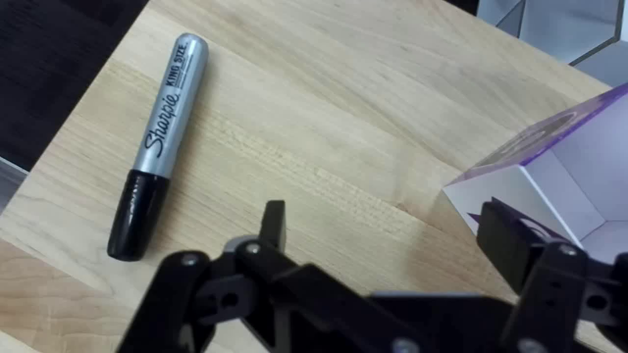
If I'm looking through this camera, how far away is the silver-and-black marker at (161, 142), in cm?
Somewhere near 20.6 cm.

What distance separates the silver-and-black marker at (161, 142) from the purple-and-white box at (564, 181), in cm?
Best guess: 25.7 cm.

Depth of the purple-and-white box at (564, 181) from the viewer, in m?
Somewhere near 0.240 m.

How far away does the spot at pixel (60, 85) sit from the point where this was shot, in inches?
Somewhere near 40.7 in.

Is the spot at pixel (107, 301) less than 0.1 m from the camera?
No

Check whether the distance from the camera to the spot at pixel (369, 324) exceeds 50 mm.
Yes

